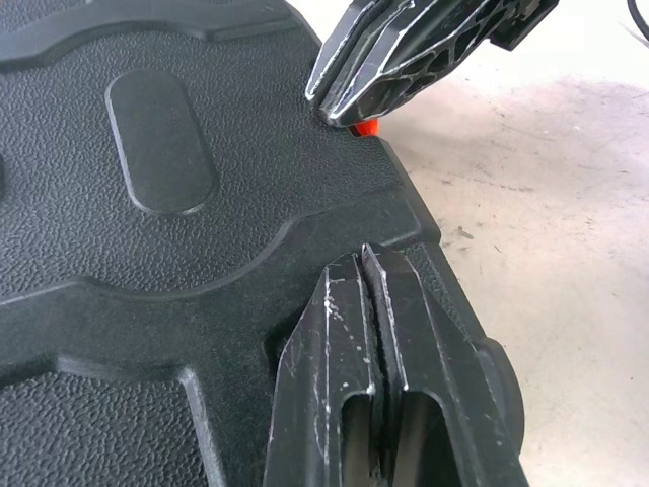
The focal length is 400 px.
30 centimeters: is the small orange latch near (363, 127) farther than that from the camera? No.
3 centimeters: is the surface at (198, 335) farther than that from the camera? Yes.
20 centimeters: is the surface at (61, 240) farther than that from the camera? No.
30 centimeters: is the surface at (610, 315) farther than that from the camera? No.
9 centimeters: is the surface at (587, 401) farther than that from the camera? Yes.
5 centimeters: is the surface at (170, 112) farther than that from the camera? Yes.
